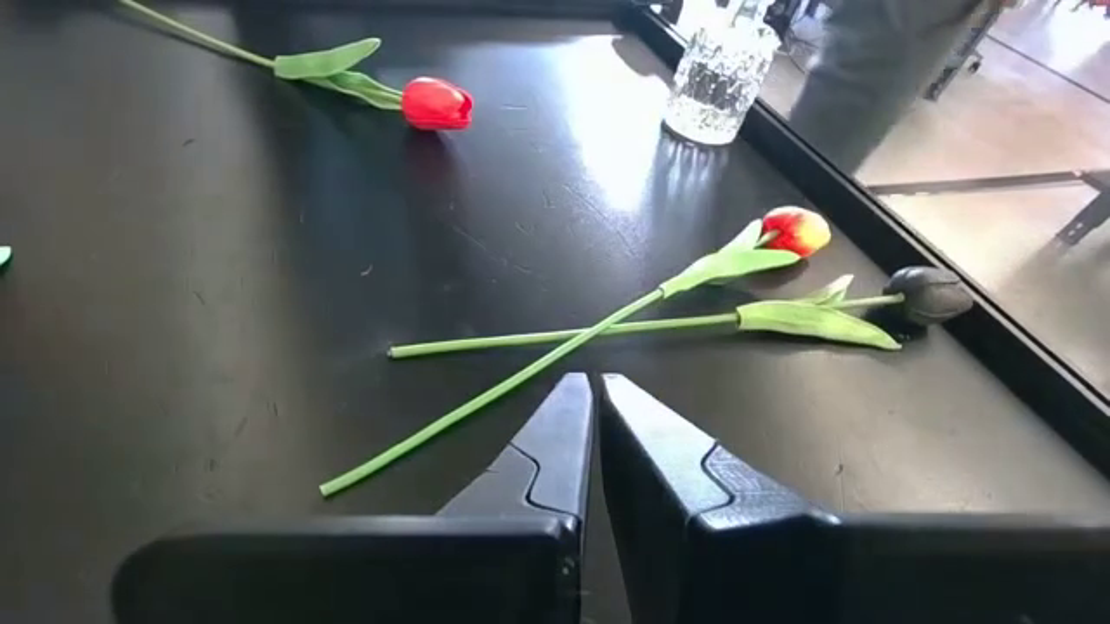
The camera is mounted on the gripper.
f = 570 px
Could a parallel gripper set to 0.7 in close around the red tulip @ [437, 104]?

no

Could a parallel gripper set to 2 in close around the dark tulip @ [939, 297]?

yes

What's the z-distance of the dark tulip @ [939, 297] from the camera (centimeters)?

The depth is 32.1 cm.

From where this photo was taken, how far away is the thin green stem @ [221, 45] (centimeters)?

Roughly 40.3 cm.

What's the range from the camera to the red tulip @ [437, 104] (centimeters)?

It's roughly 36.0 cm from the lens.

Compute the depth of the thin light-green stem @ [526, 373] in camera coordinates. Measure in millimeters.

Somewhere near 254 mm.

